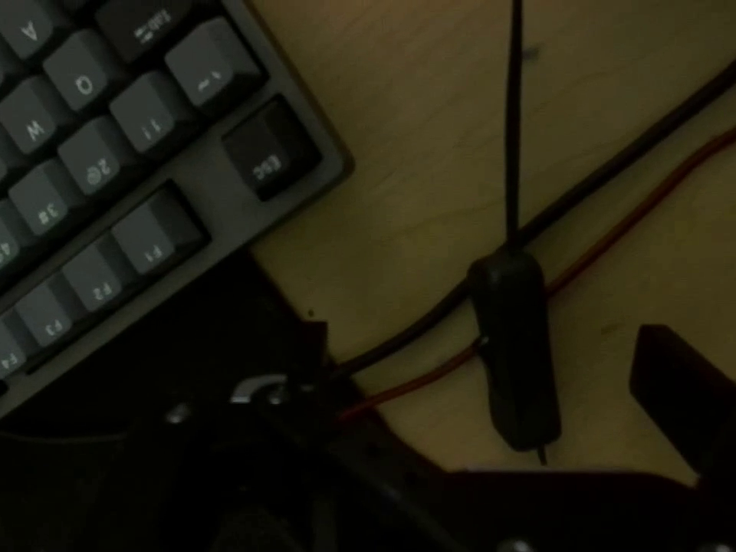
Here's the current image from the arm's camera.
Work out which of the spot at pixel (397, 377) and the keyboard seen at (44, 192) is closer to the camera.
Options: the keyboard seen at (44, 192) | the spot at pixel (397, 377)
the keyboard seen at (44, 192)
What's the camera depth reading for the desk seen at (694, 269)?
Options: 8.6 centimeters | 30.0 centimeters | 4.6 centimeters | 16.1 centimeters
16.1 centimeters
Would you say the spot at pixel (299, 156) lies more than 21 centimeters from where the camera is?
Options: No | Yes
No
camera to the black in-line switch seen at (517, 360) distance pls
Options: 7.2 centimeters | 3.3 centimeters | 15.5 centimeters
15.5 centimeters
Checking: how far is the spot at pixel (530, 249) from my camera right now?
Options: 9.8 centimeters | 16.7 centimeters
16.7 centimeters
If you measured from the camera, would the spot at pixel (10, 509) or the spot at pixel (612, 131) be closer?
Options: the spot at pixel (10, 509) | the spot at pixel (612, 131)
the spot at pixel (612, 131)
